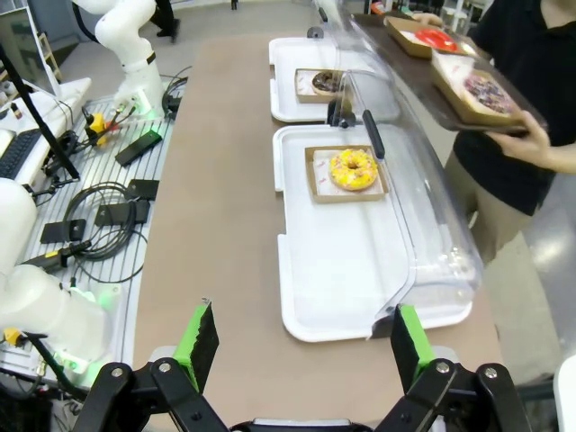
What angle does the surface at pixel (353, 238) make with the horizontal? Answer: around 1 degree
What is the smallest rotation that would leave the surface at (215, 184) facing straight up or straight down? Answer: around 0 degrees
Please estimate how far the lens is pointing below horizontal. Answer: around 55 degrees
